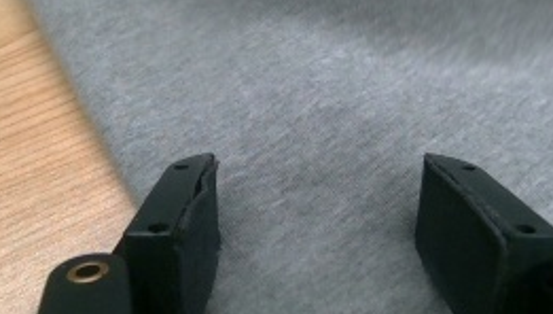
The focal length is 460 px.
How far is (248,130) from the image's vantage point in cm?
10.8

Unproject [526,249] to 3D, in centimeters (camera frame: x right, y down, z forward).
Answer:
(3.6, 1.3, 6.6)

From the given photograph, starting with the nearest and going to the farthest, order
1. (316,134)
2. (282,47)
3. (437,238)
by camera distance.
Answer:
1. (437,238)
2. (316,134)
3. (282,47)

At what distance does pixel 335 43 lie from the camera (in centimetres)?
13.6

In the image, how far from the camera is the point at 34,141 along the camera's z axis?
12.2 cm

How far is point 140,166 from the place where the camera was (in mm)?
101

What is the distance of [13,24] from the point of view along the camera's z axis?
0.470 ft

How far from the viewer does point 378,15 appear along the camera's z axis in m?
0.145

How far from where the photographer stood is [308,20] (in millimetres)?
143

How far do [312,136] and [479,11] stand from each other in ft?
0.267

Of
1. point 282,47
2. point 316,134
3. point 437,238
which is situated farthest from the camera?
point 282,47

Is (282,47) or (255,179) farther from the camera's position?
(282,47)

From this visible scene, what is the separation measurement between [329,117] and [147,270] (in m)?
0.061

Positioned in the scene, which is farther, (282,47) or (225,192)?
(282,47)

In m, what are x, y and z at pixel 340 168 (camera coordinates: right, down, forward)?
(0.014, 0.003, 0.103)

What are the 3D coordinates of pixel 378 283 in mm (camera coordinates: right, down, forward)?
(20, 25, 90)

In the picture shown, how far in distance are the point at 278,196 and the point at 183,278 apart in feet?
0.109

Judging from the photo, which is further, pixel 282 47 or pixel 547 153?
pixel 282 47

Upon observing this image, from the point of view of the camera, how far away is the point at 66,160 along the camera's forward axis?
11.9cm

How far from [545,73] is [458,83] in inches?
1.06

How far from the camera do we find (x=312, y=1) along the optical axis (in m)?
0.146

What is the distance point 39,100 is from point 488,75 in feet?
0.417

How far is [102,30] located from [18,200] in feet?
0.170
